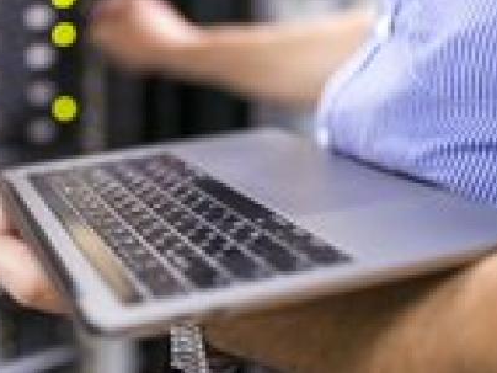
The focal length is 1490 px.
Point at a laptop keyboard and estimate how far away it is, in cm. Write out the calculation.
Position in the image: (181, 225)
Edges: (31, 179), (346, 260)
Span in pixels = sqrt((346 - 31)**2 + (260 - 179)**2) = 325 px
Real span ~ 22.0 cm
Depth = focal length * real span / span in pixels = 1490 * 22.0 / 325 = 100.9 cm
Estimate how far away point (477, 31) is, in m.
1.07
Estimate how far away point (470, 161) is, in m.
1.09
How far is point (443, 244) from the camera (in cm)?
98.3
